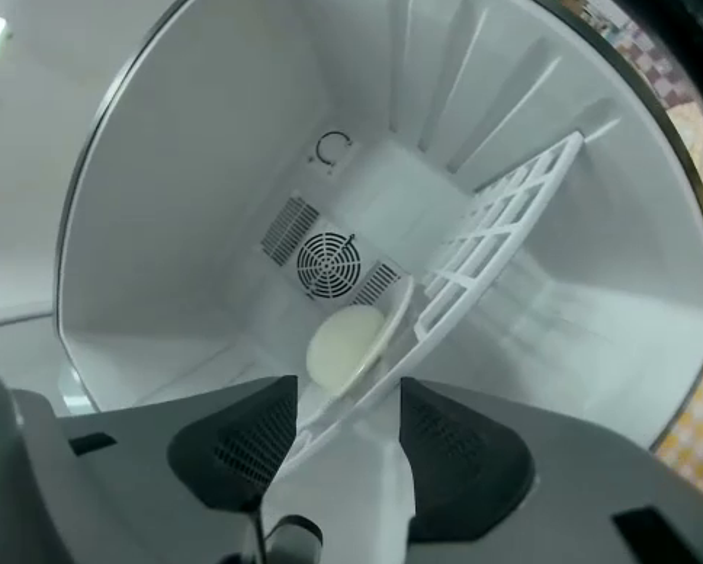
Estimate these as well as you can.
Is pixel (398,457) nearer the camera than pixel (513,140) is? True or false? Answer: false
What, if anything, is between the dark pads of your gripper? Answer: A white, smooth-looking object is between the gripper's dark pads.
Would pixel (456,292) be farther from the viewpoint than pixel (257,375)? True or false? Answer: false
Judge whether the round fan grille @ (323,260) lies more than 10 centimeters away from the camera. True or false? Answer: true
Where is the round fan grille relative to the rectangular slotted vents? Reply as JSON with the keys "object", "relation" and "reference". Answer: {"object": "round fan grille", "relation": "between", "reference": "two rectangular slotted vents"}
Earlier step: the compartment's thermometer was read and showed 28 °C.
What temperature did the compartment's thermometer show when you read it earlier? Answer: The thermometer showed 28 °C.
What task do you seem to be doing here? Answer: I seem to be putting something into or taking something out of a white, fridge-like compartment.
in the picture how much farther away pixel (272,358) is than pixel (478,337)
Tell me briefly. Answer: Pixel (272,358) sits 4.4 centimeters further back.
